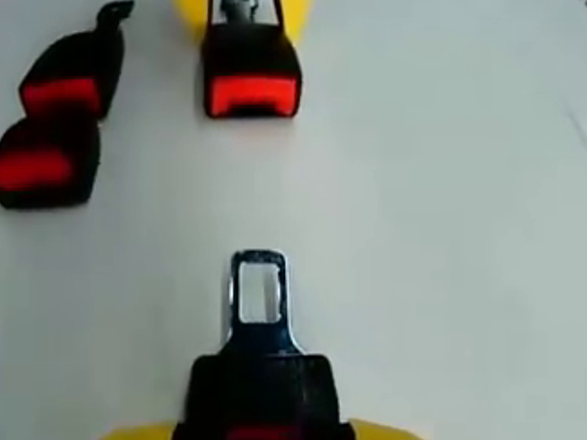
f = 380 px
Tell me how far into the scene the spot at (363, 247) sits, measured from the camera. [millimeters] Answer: approx. 169 millimeters
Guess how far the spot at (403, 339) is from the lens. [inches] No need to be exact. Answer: approx. 6 inches
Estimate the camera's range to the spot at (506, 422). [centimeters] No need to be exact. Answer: approx. 13 centimeters
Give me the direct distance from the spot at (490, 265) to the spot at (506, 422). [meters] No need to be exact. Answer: approx. 0.08 meters
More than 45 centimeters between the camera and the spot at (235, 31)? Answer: no
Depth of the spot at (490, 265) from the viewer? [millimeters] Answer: approx. 176 millimeters
